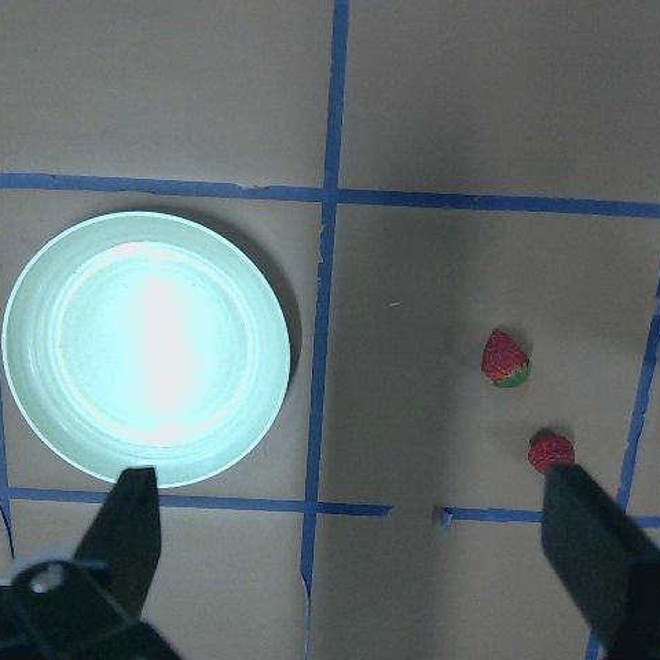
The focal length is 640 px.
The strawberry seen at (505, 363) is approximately 4 centimeters in width.
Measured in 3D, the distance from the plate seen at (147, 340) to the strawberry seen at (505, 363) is 25 centimeters.
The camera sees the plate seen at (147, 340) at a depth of 46 centimeters.
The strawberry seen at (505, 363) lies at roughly 44 centimeters from the camera.
